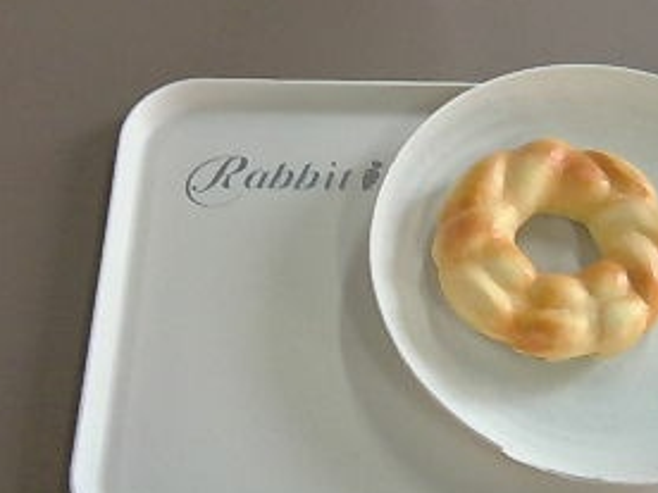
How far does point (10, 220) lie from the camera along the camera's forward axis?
488mm

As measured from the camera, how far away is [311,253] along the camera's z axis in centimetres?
47.9

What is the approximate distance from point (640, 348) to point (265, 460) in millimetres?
159

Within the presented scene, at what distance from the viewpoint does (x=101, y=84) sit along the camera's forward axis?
20.74 inches

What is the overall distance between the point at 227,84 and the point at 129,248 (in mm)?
92

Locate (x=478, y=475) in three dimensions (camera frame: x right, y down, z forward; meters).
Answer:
(0.058, 0.089, 0.428)

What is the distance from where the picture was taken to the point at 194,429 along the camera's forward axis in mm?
439

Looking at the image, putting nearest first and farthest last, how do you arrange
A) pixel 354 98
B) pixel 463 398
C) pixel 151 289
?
1. pixel 463 398
2. pixel 151 289
3. pixel 354 98

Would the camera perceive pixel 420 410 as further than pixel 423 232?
No

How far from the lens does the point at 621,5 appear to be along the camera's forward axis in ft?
1.823

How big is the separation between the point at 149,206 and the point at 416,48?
0.152 meters

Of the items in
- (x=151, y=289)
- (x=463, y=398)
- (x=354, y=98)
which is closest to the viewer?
(x=463, y=398)

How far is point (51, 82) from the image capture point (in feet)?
1.729

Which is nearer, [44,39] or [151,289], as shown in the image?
[151,289]

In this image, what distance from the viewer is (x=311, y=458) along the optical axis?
0.432 meters

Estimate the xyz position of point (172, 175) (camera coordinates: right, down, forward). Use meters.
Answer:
(-0.069, -0.032, 0.499)

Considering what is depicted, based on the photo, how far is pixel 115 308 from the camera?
46.3cm

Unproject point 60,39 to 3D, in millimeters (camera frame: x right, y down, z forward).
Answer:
(-128, -99, 541)

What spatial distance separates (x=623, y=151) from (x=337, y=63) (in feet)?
0.468

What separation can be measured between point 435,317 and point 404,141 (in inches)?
3.70

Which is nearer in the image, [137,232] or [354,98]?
[137,232]

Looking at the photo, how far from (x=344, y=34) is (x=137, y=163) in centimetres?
12.2

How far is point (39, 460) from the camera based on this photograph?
0.434m
